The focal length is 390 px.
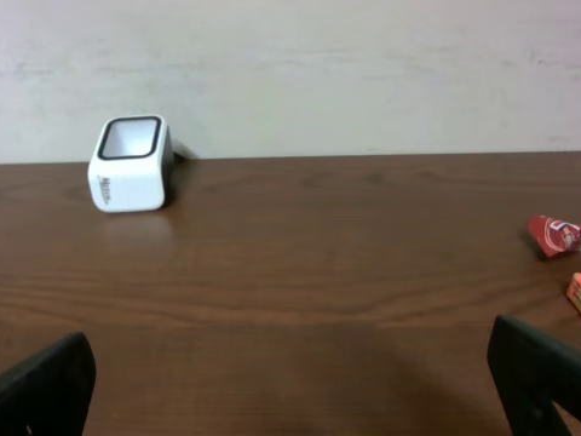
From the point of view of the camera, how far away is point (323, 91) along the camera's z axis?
0.56 meters

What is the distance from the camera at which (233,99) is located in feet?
1.88

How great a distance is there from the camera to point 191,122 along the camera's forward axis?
591 mm

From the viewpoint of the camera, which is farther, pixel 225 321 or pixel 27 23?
pixel 27 23

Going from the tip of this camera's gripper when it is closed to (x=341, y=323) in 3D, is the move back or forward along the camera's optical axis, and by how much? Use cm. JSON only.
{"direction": "forward", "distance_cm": 22.7}

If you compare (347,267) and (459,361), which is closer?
(459,361)

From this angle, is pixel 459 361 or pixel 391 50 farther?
pixel 391 50

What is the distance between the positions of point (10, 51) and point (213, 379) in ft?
1.83

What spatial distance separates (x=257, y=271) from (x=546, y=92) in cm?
48.9

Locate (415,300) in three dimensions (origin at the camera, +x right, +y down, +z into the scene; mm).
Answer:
(108, 72, 342)

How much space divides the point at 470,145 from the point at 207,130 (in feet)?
1.31

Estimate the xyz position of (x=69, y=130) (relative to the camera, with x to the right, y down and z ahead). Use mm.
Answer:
(-346, -137, 602)

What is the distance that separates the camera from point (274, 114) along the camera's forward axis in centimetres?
58.1

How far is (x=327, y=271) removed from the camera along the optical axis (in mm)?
378

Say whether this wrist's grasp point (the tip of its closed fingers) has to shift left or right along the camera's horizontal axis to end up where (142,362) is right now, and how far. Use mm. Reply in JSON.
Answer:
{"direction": "left", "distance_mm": 110}

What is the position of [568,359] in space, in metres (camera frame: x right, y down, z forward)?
(0.051, 0.026, 0.072)

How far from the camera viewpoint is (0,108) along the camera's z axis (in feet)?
1.93

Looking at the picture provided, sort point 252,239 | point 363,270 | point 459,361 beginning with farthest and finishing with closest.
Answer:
1. point 252,239
2. point 363,270
3. point 459,361

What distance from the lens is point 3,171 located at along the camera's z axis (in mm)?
610

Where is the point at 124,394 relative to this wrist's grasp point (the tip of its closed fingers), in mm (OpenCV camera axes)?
(-114, 89, 177)

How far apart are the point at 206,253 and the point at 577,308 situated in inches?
13.23

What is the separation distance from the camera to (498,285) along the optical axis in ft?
1.17

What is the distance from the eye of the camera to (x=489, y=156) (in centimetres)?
59.5

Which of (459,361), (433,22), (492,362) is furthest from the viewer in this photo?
(433,22)

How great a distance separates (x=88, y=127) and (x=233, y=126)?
0.23 metres

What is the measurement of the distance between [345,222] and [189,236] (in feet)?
0.58

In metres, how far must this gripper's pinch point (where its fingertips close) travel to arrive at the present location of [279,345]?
0.22
